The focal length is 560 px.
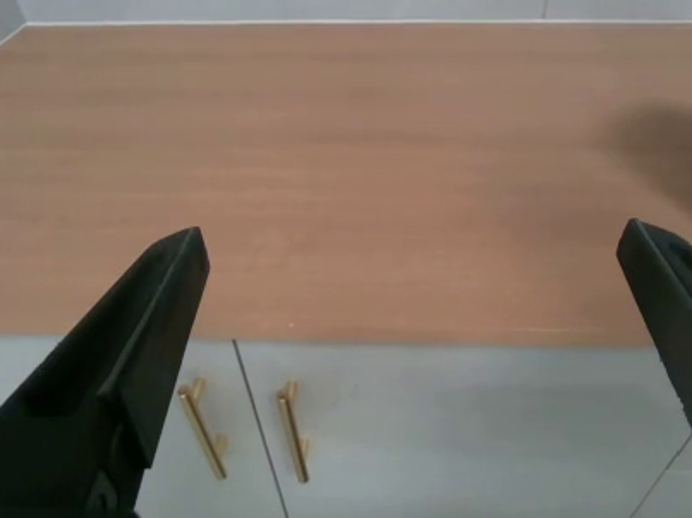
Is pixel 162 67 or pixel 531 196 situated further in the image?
pixel 162 67

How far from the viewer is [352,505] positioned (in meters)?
0.68

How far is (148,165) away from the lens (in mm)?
565

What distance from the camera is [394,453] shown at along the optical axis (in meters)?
0.56

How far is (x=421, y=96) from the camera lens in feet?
2.13

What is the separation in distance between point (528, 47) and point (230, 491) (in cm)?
68.8

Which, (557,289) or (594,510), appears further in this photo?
(594,510)

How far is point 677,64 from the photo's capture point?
69.8 cm

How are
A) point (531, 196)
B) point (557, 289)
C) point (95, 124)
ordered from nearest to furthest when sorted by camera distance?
point (557, 289), point (531, 196), point (95, 124)

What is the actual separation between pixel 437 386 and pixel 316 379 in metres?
0.10

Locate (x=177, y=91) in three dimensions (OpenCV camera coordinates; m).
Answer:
(-0.201, -0.201, 0.683)

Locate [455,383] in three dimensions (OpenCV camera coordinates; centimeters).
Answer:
(9.0, 10.2, 44.9)

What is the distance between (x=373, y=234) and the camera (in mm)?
470

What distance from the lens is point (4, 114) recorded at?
660 mm

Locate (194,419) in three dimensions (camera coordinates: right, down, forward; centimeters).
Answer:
(-12.9, 13.8, 48.2)

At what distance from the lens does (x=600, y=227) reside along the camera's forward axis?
46.1cm

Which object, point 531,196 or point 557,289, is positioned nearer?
point 557,289

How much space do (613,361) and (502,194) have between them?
174mm

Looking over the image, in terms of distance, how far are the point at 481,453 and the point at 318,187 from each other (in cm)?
30.7

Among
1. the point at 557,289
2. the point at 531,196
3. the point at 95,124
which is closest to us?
the point at 557,289

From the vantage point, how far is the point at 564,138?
571mm

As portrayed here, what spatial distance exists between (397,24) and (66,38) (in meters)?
0.48

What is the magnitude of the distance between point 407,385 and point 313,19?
24.35 inches
